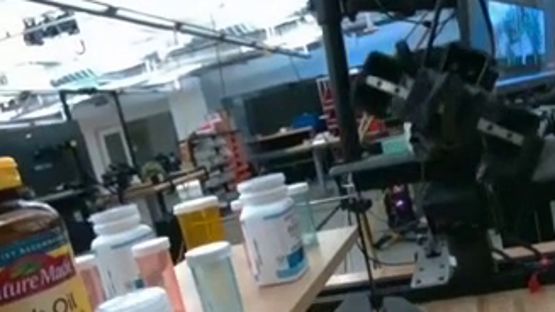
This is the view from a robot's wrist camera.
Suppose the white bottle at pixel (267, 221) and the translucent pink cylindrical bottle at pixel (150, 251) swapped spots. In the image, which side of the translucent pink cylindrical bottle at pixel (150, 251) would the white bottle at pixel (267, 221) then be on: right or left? left
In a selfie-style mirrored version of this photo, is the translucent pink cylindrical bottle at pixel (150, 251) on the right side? yes
